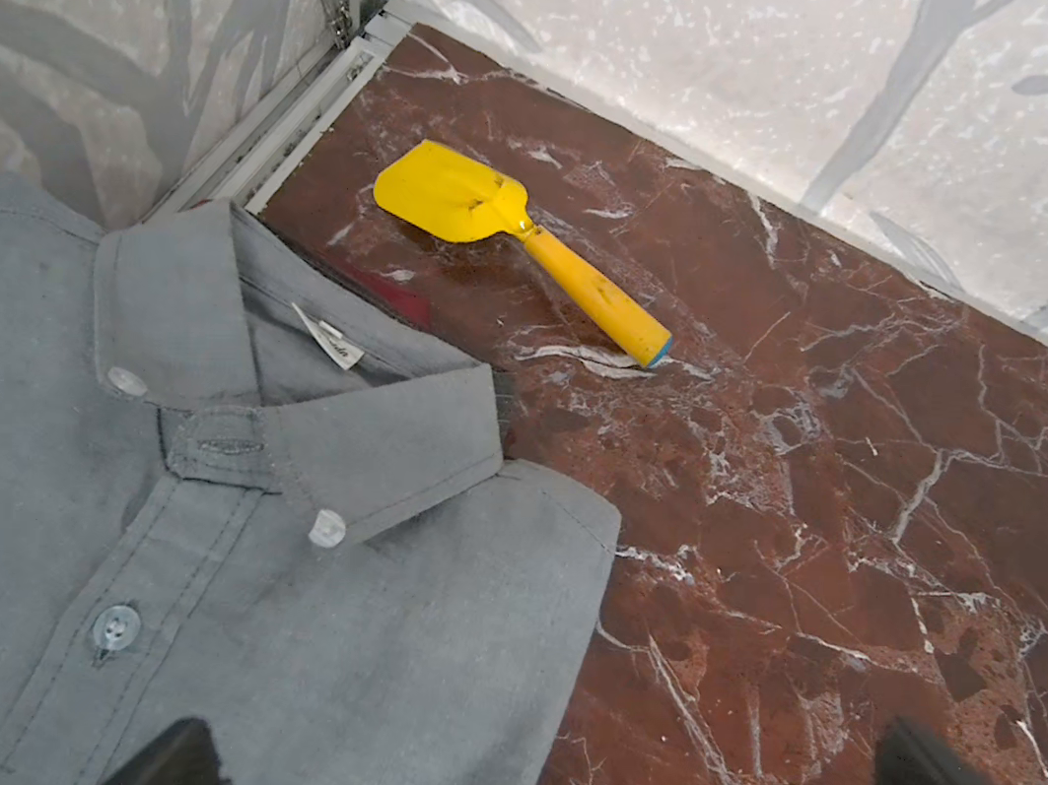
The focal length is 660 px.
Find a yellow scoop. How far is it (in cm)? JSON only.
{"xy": [437, 190], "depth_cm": 39.9}
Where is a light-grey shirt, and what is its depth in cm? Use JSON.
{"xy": [69, 514], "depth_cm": 20.7}
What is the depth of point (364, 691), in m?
0.214
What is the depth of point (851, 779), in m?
0.325
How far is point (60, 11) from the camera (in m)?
0.310
